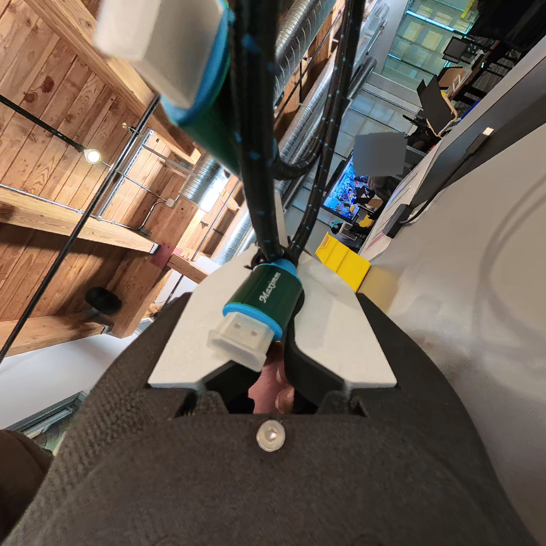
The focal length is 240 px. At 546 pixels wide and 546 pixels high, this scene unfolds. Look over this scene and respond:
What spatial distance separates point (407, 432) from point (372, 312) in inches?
1.51

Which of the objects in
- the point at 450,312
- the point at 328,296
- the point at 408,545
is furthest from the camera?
the point at 450,312

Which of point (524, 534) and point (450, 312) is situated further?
point (450, 312)

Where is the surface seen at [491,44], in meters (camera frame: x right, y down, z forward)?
(2.808, -2.921, 2.985)

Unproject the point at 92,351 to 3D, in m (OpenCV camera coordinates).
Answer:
(-2.029, 0.879, 2.799)

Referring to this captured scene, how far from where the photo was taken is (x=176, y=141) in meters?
2.484

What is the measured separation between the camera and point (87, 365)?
8.465 ft

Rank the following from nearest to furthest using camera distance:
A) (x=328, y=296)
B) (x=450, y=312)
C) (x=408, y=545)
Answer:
(x=408, y=545), (x=328, y=296), (x=450, y=312)

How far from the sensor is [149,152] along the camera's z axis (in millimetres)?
2767

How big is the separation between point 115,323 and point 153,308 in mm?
1099

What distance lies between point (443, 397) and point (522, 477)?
63 millimetres

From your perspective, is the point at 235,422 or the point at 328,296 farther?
the point at 328,296

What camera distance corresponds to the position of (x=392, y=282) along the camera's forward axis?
306 mm

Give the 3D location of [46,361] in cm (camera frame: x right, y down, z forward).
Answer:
(-212.9, 83.0, 235.6)

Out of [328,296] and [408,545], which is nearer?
[408,545]

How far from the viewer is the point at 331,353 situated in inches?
2.82

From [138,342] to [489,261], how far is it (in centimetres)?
20.2

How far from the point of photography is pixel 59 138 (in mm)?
1944

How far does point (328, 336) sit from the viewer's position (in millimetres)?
77

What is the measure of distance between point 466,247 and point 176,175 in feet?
11.864

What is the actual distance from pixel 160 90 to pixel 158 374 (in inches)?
2.64

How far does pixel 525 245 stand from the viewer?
136 millimetres

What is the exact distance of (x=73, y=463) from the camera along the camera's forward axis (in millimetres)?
51
